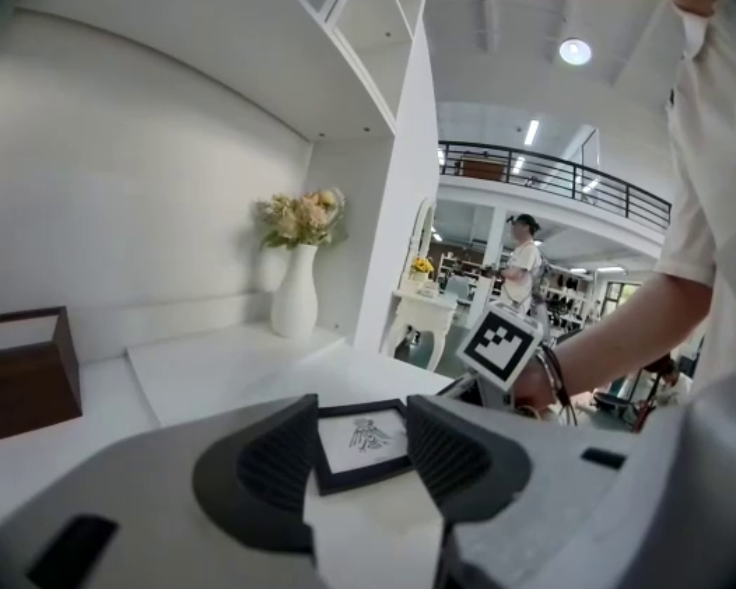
How far does the camera sit from point [328, 121]?
a. 54 cm
b. 38 cm

b. 38 cm

How far does the camera sit from point [242, 367]?
a. 30 cm
b. 42 cm

a. 30 cm

How far does the camera sit from point [368, 142]?
a. 84 cm
b. 43 cm
c. 164 cm
d. 22 cm

b. 43 cm

How far does the camera sit from point [437, 351]?
a. 146 cm
b. 52 cm
c. 87 cm

a. 146 cm

How far does the camera sit from point [300, 234]?
a. 38 cm
b. 25 cm

a. 38 cm

How far does the camera sit from point [414, 477]?
a. 19 cm
b. 38 cm

a. 19 cm

In this picture, how far from the camera is point [448, 241]?
a. 468 cm
b. 293 cm
c. 1196 cm
d. 748 cm

a. 468 cm

